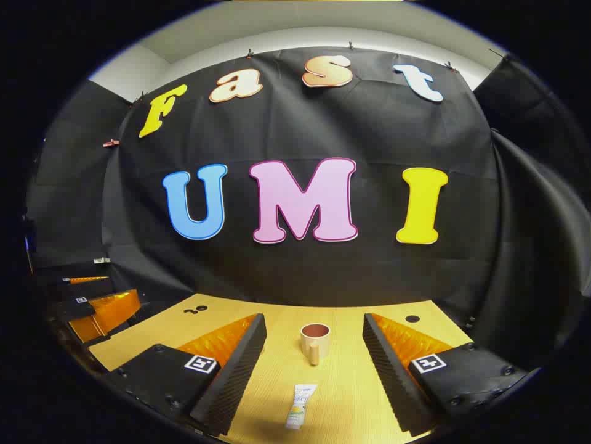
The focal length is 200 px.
range to the point at (x=161, y=277): 82 centimetres
range to the point at (x=467, y=203): 53 centimetres
range to the point at (x=324, y=128): 62 centimetres
range to the point at (x=436, y=225): 58 centimetres
range to the point at (x=212, y=101): 66 centimetres
range to the point at (x=143, y=226): 78 centimetres
